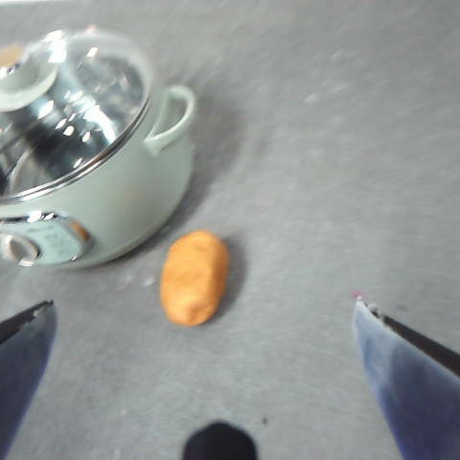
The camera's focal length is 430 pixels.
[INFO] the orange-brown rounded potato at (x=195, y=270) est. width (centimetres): 5.9
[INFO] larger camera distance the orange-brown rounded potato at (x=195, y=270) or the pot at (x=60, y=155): pot
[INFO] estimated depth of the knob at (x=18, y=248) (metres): 0.402
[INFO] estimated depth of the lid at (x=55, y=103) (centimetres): 48.6
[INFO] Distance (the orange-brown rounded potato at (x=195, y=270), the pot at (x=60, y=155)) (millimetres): 262
